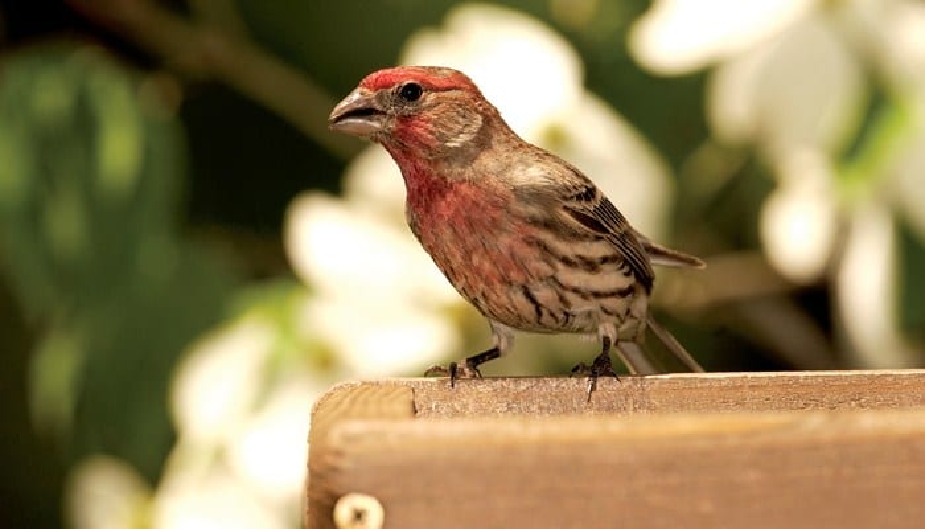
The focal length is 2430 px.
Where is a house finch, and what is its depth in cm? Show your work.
Pixel: (512, 220)
Edge pixels: (364, 80), (699, 370)
Span in pixels = sqrt((699 - 364)**2 + (370 - 80)**2) = 443 px
Real span ~ 12.3 cm
Depth = focal length * real span / span in pixels = 2430 * 12.3 / 443 = 67.5 cm
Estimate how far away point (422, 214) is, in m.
0.661
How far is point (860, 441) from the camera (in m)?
0.533
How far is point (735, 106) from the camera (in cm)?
88.2
